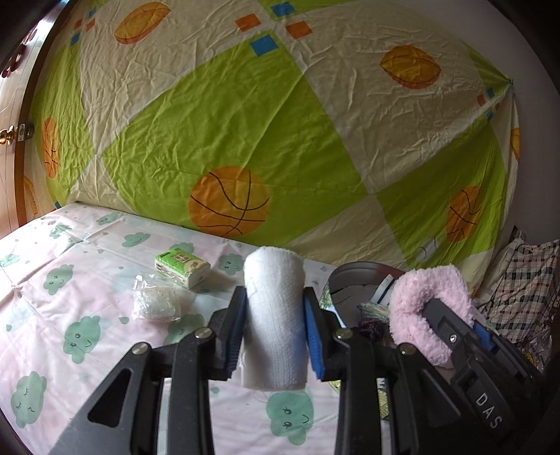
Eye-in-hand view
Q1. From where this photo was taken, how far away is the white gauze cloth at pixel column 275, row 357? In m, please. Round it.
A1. It's roughly 0.09 meters from the lens.

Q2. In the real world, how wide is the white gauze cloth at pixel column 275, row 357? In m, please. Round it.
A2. My estimate is 0.03 meters.

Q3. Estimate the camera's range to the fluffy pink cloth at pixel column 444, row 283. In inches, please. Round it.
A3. Estimated at 4 inches.

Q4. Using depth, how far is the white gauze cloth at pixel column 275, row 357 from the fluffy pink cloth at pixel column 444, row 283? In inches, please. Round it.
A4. Roughly 5 inches in a straight line.

